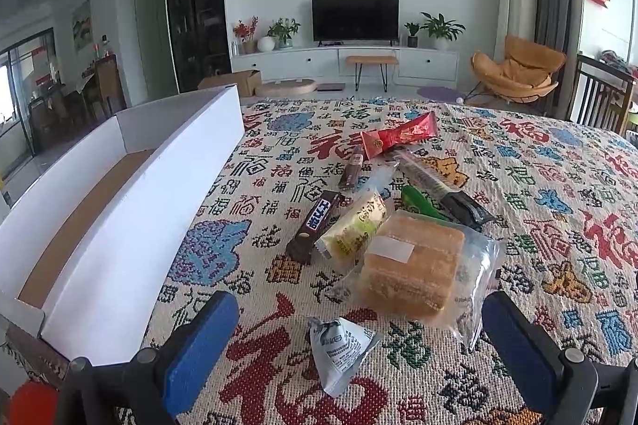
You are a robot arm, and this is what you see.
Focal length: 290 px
Suppose another picture is butted against this photo's left edge. Is the patterned woven cloth near (430,415) nearer that shared border than the opposite edge?
1) no
2) yes
1
If you had to point to where the red snack packet near (423,128) is, would you point left or right of centre?
1) left
2) right
2
To slide the red snack packet near (423,128) away from the centre of the photo, which side of it should you push on, right or left?
1) right
2) left
2
